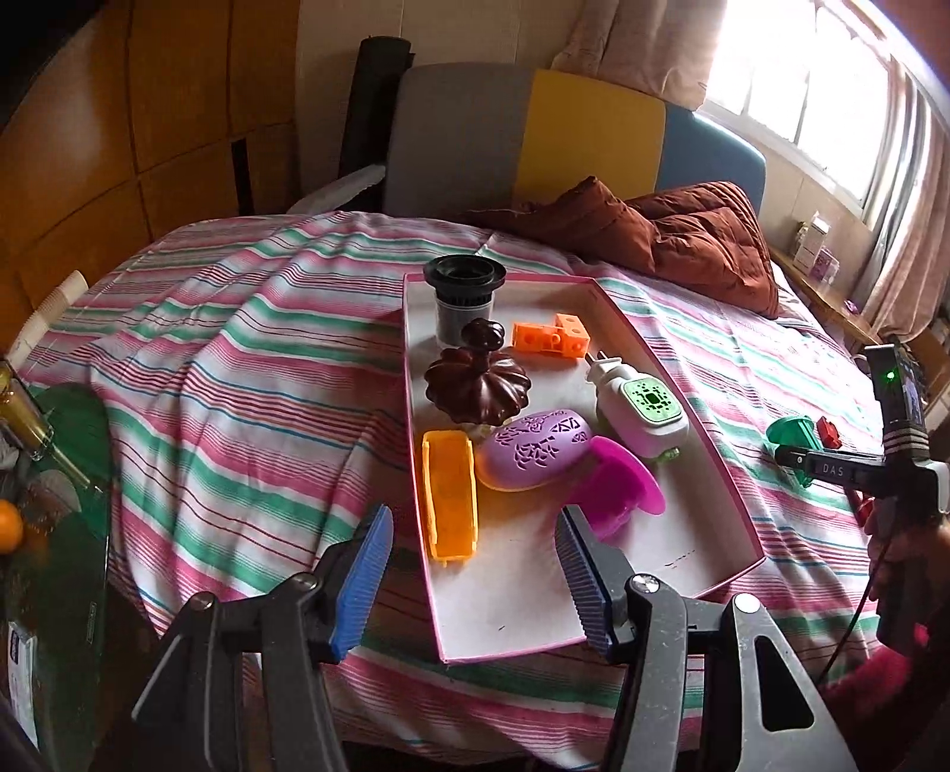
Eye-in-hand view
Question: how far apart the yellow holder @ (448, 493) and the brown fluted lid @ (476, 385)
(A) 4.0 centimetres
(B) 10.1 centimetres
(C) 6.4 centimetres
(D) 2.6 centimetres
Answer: C

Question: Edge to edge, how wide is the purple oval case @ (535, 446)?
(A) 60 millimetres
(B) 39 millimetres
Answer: B

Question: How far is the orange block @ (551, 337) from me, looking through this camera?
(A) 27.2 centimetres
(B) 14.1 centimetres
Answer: A

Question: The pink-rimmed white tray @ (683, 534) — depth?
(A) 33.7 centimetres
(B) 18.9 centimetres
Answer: B

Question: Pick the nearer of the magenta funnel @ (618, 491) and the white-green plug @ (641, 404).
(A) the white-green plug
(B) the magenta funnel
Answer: B

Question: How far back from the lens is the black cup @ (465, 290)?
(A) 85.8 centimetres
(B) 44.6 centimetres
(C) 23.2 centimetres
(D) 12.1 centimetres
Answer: C

